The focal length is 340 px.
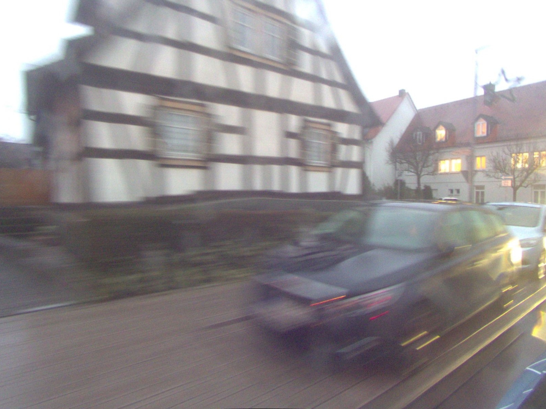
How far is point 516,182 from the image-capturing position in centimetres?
2905

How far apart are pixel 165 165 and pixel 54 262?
280 centimetres

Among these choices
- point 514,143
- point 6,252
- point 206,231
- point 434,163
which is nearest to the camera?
point 206,231

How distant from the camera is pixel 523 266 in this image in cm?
659

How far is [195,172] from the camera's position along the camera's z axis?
755 centimetres

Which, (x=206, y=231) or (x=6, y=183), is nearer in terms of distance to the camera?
(x=206, y=231)

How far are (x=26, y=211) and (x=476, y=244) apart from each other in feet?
34.1

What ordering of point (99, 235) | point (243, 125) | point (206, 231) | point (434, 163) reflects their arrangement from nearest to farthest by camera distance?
1. point (99, 235)
2. point (206, 231)
3. point (243, 125)
4. point (434, 163)

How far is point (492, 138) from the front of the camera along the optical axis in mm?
30099

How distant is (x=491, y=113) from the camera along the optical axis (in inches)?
1275

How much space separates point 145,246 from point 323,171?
633 centimetres

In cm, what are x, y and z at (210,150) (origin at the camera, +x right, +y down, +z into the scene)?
(-141, -117, 759)

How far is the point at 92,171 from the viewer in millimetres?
6286

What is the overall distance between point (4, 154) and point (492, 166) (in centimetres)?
4810

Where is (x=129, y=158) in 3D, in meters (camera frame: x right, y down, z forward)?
(-2.85, -0.87, 6.64)

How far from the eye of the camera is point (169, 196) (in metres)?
7.18

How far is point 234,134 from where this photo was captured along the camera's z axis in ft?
26.4

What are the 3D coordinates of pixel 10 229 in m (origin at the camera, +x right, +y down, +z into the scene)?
(-6.61, 0.60, 8.38)

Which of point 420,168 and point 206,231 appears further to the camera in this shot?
point 420,168

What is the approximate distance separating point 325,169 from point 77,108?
6.42m

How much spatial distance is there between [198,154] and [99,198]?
224cm

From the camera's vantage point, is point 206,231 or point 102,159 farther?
point 102,159

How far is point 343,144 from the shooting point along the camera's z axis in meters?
10.4
